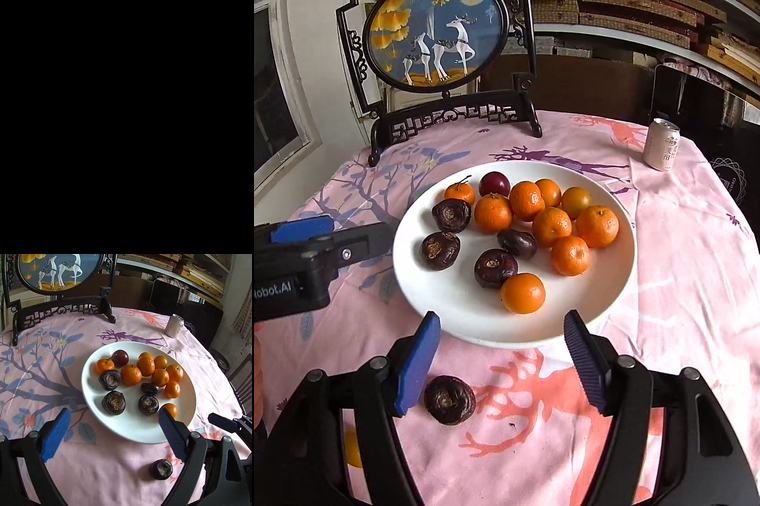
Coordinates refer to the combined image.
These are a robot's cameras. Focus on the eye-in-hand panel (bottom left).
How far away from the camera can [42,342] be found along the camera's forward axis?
0.303 meters

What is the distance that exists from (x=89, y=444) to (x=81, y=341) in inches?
10.78

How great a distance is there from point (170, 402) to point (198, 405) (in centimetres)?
8.9

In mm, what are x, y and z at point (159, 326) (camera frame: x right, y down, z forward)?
(155, -240, 524)

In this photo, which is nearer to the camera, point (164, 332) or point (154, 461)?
point (154, 461)

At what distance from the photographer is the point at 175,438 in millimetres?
83

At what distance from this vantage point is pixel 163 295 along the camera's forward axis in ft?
3.031

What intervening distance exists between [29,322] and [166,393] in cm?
49.1

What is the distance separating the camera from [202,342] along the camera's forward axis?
128.0cm

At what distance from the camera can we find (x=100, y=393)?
0.239 metres

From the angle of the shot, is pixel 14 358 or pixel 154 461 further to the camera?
pixel 14 358

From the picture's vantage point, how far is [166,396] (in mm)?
275

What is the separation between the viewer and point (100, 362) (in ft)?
0.817

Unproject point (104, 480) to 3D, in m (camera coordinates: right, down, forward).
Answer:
(-0.028, 0.158, 0.150)

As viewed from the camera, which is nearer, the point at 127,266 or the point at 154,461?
the point at 154,461

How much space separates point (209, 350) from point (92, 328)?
1368 mm

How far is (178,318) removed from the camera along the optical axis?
42.6 cm
